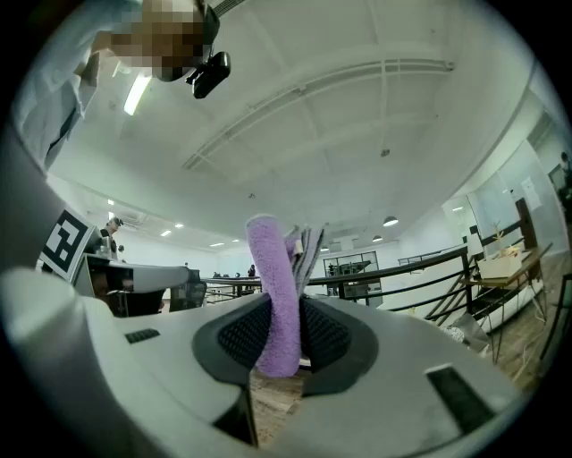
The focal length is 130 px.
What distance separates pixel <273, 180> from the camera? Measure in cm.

Around 356.0 cm

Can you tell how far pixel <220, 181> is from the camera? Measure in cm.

Around 333.0 cm

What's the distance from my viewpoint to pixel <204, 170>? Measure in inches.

Around 112.4 in

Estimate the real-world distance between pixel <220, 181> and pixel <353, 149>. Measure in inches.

Around 134.4 in

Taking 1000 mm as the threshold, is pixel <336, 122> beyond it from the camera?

Yes

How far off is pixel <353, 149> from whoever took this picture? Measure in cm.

Around 265.5 cm

